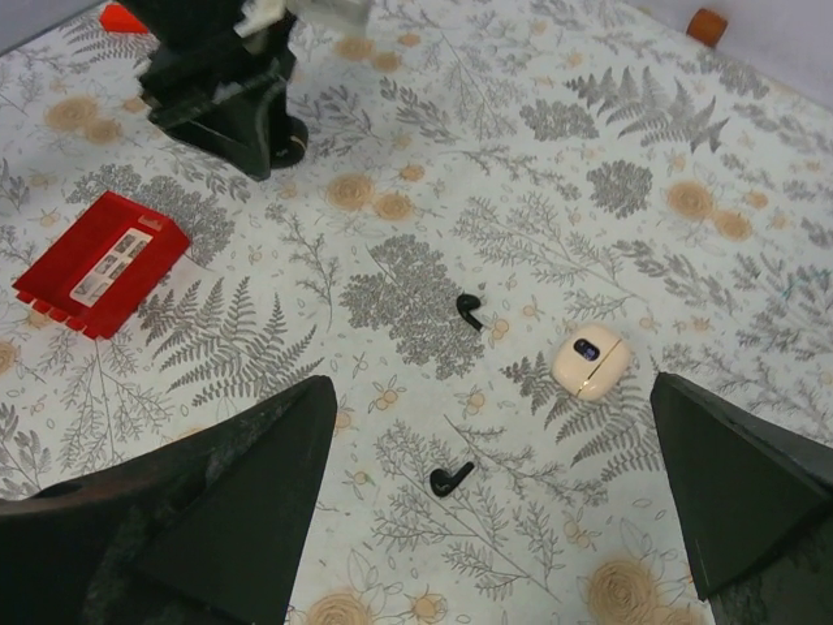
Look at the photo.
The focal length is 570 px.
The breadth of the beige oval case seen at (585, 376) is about 5.3cm.
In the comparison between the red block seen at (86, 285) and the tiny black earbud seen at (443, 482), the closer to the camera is the tiny black earbud.
